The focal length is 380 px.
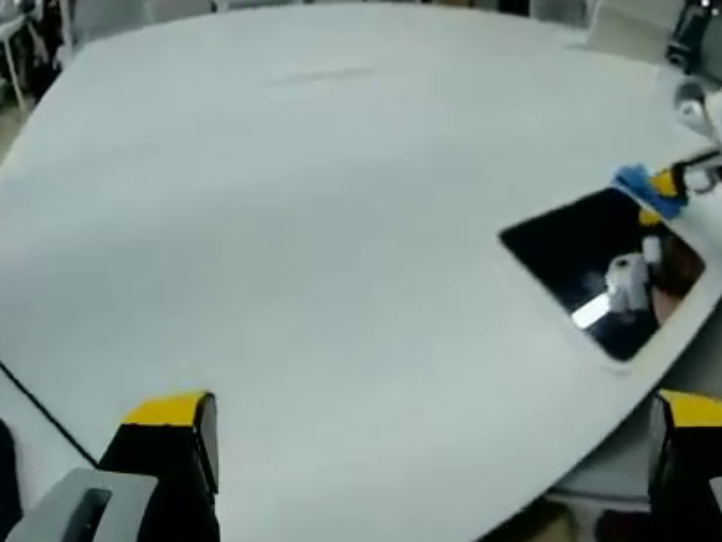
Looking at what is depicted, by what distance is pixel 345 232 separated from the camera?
321 millimetres

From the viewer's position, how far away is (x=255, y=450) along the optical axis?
20.3 centimetres

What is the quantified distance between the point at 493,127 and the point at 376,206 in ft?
0.82

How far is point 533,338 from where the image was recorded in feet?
0.85

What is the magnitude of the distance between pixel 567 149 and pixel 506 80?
24.8 cm

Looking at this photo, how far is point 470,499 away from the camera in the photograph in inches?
7.33

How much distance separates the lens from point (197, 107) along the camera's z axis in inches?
18.27

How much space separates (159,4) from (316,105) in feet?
8.32

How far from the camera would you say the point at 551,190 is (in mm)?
382

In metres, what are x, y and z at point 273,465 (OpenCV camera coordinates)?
(-0.054, 0.112, 0.198)

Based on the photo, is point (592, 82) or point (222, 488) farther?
point (592, 82)

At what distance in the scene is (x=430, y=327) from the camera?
0.26m

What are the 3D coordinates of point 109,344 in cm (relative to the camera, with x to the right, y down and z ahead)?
(-18.7, 5.8, 23.5)

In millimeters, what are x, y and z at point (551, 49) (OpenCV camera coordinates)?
(540, -641, 876)

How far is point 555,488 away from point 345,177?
32.1 cm

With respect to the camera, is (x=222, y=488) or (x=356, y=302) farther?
(x=356, y=302)

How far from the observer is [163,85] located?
51.6 cm

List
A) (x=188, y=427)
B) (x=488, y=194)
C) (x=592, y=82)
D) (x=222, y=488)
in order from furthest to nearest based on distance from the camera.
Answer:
(x=592, y=82) → (x=488, y=194) → (x=222, y=488) → (x=188, y=427)

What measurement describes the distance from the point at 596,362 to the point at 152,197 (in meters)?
0.42

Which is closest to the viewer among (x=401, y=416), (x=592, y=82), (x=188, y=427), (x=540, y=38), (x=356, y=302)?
(x=188, y=427)

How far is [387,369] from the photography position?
0.794 ft

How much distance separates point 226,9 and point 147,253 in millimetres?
1985

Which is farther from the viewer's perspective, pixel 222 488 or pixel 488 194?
pixel 488 194
